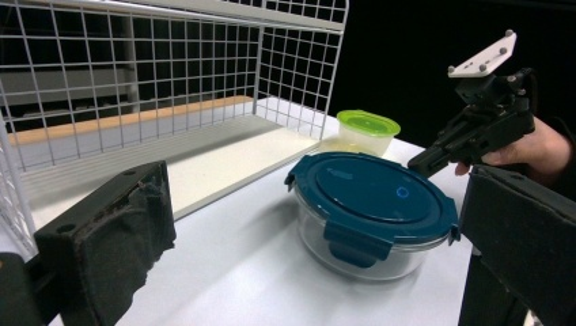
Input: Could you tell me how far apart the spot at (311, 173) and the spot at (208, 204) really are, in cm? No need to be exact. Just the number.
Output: 12
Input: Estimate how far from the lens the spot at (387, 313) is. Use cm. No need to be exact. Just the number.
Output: 24
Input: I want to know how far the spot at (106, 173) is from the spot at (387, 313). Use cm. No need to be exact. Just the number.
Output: 31
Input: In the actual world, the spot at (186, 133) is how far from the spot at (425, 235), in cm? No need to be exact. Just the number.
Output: 35
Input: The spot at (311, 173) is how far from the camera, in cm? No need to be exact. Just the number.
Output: 30
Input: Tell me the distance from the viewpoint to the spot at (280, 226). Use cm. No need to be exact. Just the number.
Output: 31
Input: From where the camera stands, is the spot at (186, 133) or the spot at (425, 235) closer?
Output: spot at (425, 235)
